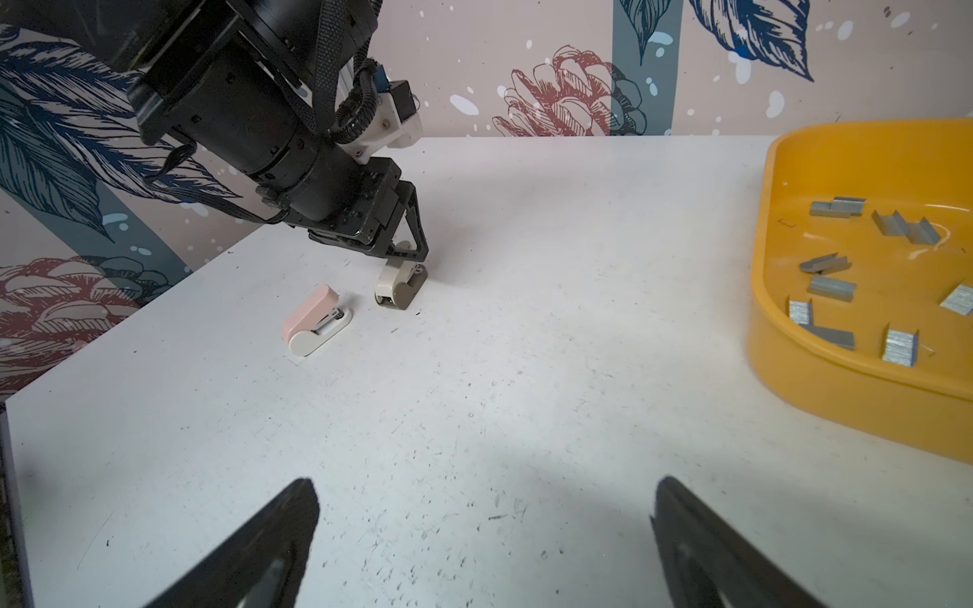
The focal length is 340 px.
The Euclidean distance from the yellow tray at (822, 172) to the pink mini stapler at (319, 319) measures 48 centimetres.
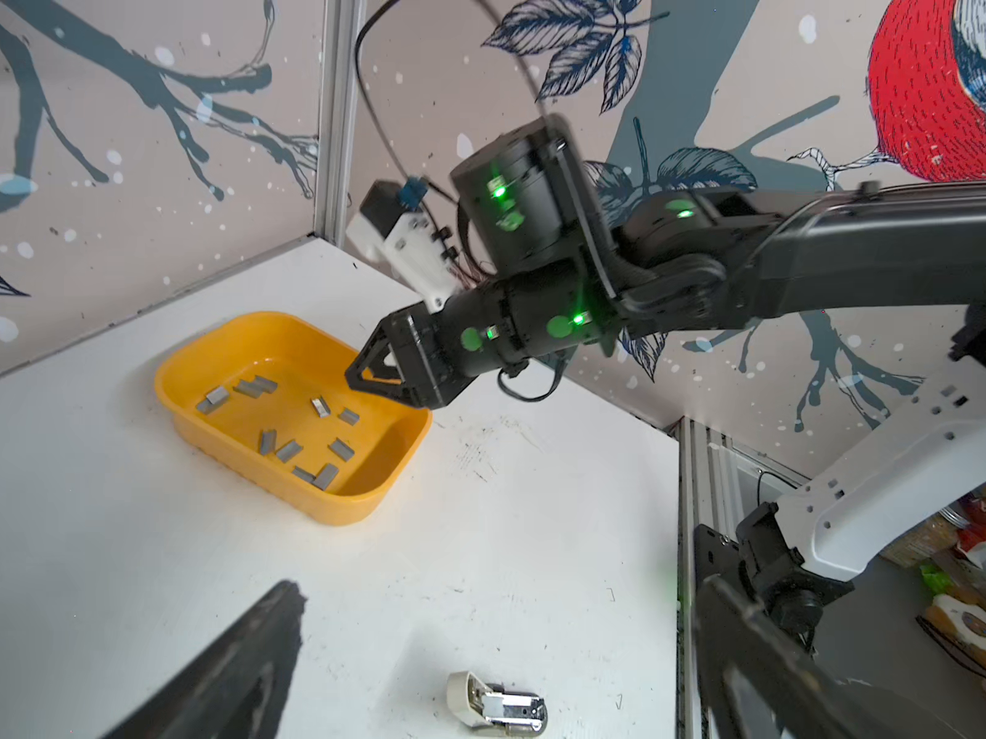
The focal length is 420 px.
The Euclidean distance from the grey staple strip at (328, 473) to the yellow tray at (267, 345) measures 17 centimetres.
